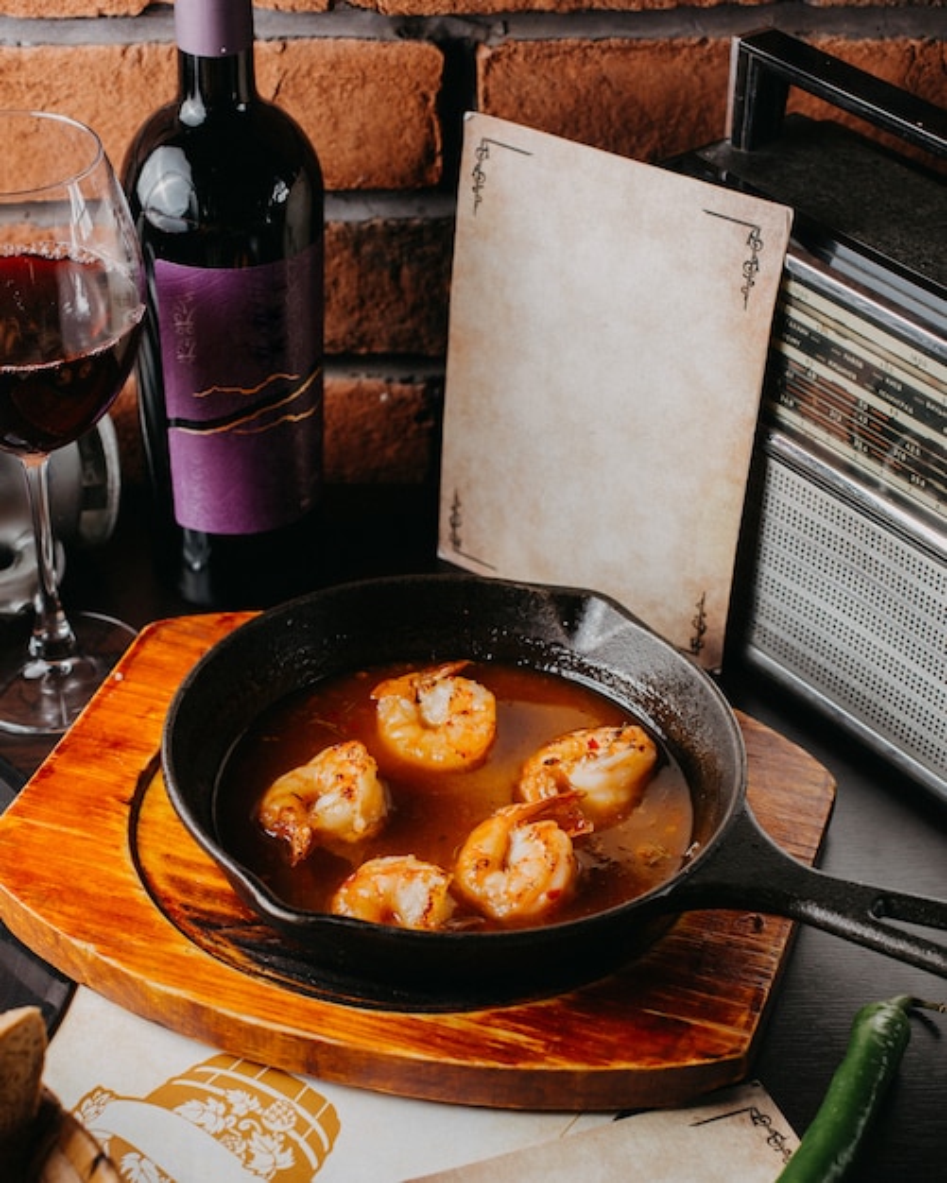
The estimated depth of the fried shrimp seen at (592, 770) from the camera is 909 mm.
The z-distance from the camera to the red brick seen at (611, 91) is 1039 mm.
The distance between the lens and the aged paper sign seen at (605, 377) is 985 mm.
